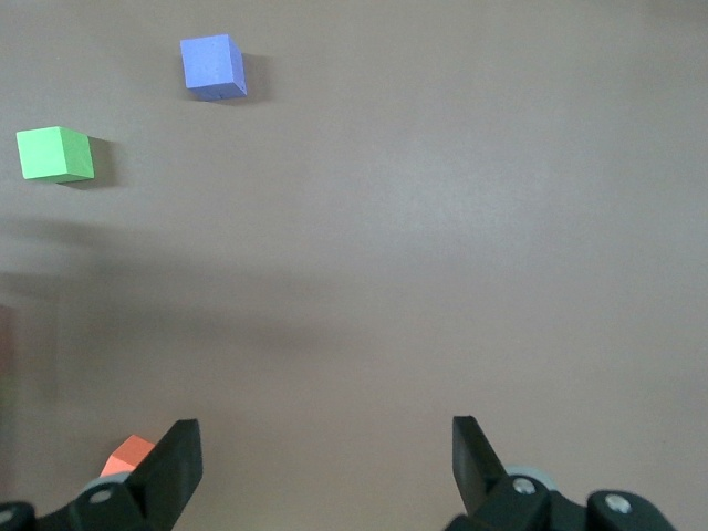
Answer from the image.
Q: Determine whether the purple cube at <211, 64> is narrower than 10 centimetres. Return a boolean.
A: True
Q: What depth would a depth sensor at the camera report for the loose green block at <55, 154>? No need to be exact. Say it as you would aloud.
A: Fifty-four centimetres.
